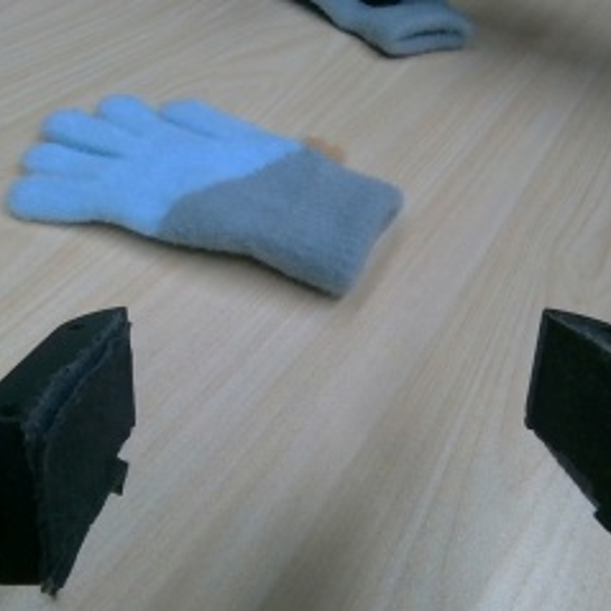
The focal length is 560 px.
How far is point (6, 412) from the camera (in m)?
0.064
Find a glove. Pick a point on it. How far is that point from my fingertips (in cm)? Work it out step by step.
Where the fingertips would meet: pixel (331, 343), depth ≈ 11.4 cm
Glove: pixel (177, 172), depth ≈ 19.9 cm
Forward = object depth - fingertip depth = 19.9 - 11.4 = 8.5 cm
Right of the fingertips ≈ -4.8 cm
Down from the fingertips ≈ -5.6 cm
Total distance = sqrt(forward^2 + right^2 + down^2) = sqrt(8.5^2 + (-4.8)^2 + (-5.6)^2) = 11.3 cm
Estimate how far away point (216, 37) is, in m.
0.282
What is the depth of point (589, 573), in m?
0.138
